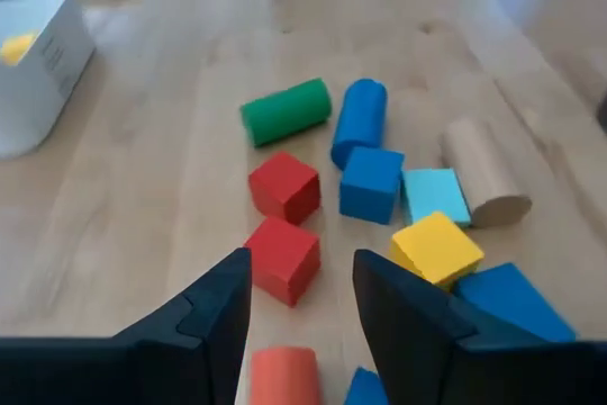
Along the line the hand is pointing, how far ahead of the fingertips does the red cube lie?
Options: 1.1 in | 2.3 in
2.3 in
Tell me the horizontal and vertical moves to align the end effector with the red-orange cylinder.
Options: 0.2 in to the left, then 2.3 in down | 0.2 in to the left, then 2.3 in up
0.2 in to the left, then 2.3 in down
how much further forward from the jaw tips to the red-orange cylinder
0.7 in.
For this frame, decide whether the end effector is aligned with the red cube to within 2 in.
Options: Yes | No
Yes
